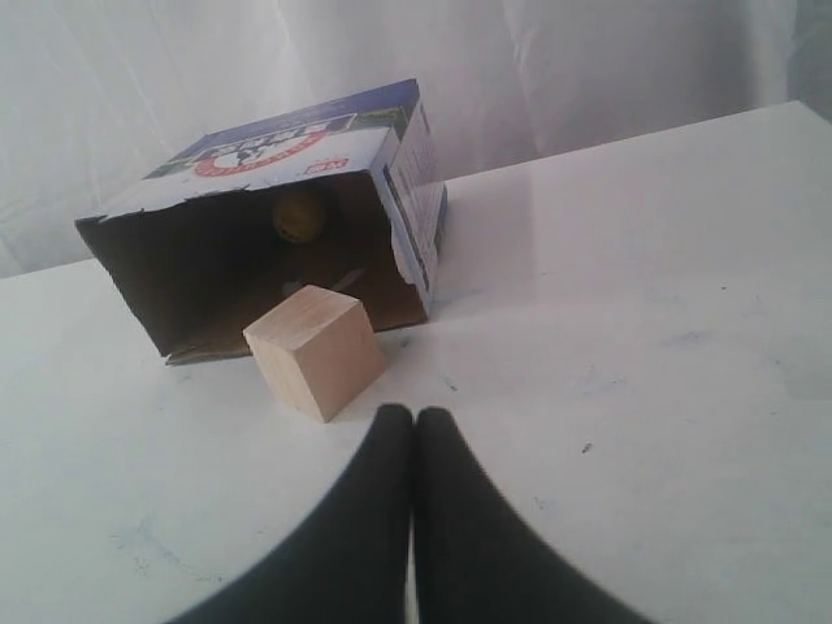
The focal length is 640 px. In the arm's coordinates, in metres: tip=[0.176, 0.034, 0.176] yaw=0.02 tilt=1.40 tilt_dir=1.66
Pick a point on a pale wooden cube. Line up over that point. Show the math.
Pale wooden cube: at (313, 345)
Spot straight below the gripper: below the image
Gap right in the image ≈ -0.107 m
Gap up in the image ≈ 0.240 m
Image right, in the arm's axes = (cos(yaw), sin(yaw)) = (cos(0.02), sin(0.02)) = (1.000, 0.020)
Image up, in the arm's axes = (-sin(yaw), cos(yaw)) = (-0.020, 1.000)
Move = gap right × image right + gap up × image up = -0.107 × (1.000, 0.020) + 0.240 × (-0.020, 1.000) = (-0.112, 0.238) m
Target = tip + move = (0.176, 0.034) + (-0.112, 0.238) = (0.064, 0.272) m
Length of the move = √((-0.112)² + 0.238²) = 0.263 m
Already lined up (within 0.02 m)? 0.263 ≥ 0.02, so no
